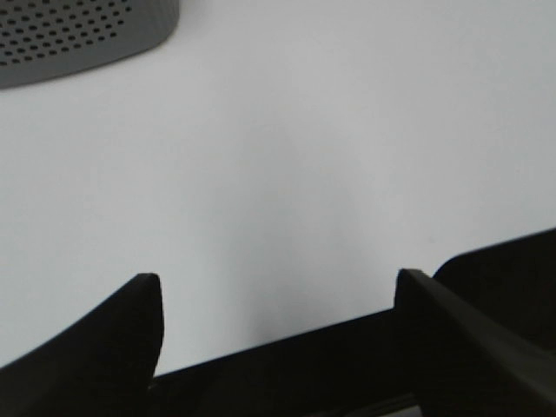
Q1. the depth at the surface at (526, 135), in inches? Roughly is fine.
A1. The z-distance from the camera to the surface at (526, 135) is 14 inches.

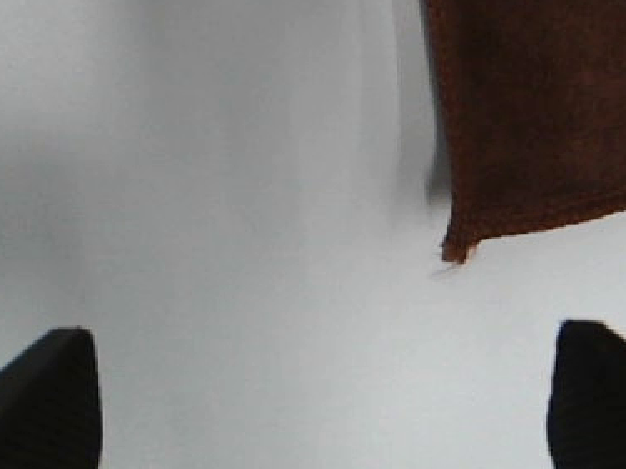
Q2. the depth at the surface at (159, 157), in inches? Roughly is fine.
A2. The z-distance from the camera to the surface at (159, 157) is 6 inches.

